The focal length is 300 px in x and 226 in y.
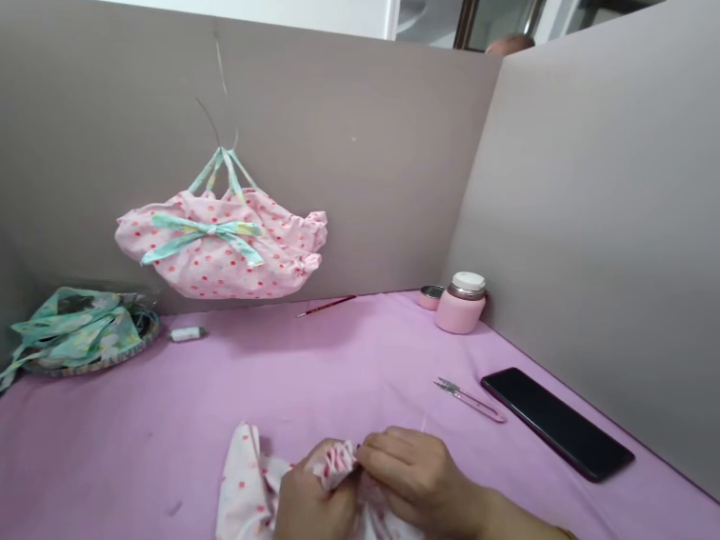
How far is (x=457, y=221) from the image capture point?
2.107 feet

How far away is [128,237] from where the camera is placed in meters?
0.391

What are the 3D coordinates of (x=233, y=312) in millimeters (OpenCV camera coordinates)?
(-266, 117, 619)

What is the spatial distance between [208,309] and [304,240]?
304mm

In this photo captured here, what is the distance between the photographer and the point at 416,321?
618 millimetres

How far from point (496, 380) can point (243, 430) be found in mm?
369

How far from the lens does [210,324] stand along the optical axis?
579mm

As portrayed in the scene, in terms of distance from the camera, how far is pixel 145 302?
0.538 m

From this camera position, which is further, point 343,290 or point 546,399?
point 343,290

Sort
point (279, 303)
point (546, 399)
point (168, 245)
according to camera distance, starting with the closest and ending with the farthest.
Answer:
point (168, 245) → point (546, 399) → point (279, 303)

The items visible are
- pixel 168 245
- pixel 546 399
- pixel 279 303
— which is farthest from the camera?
pixel 279 303

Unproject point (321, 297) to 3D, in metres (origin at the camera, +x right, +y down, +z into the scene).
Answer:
(-0.090, 0.085, 0.696)

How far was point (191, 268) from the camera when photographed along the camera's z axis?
15.67 inches

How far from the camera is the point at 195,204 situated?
375mm

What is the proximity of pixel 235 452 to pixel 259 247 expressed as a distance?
314 mm

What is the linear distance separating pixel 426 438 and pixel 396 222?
0.479 m

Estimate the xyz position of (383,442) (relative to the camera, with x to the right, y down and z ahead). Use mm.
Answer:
(19, 195, 266)

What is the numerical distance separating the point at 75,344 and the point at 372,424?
0.439m

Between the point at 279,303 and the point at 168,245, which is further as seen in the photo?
the point at 279,303

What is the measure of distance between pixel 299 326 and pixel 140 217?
362 millimetres

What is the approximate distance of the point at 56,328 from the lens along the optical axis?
0.436 metres

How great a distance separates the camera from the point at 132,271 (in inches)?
20.73
